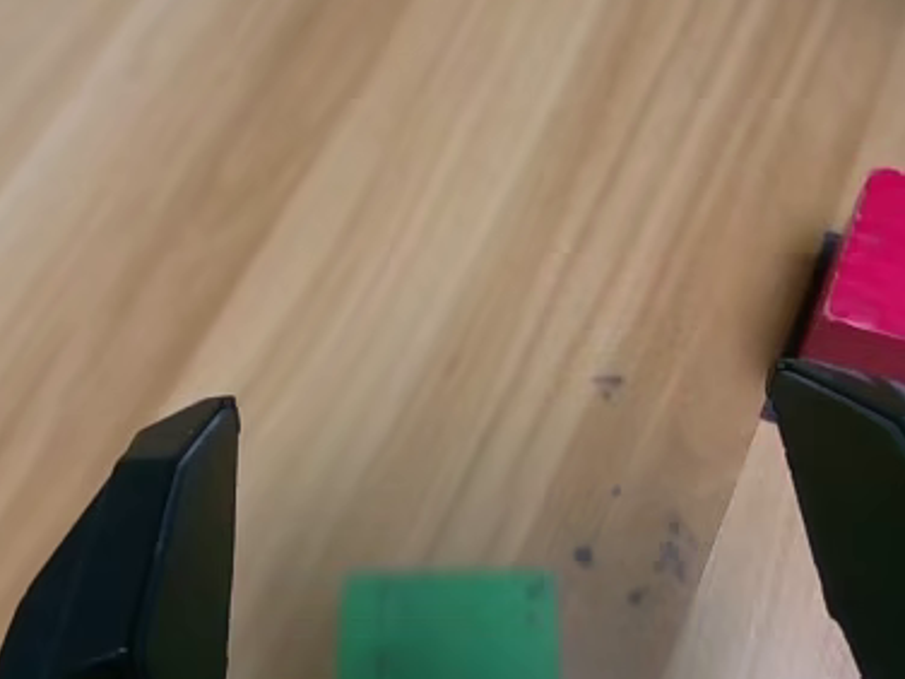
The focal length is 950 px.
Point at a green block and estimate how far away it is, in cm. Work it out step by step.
Position in the image: (444, 670)
Endpoints: (335, 677), (559, 677)
Span in pixels = 559 − 335 = 224 px
Actual span ≈ 4.1 cm
Depth = focal length × actual span / span in pixels = 950 × 4.1 / 224 = 17.4 cm
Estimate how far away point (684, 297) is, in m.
0.244
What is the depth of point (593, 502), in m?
0.223
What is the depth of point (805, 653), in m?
0.199
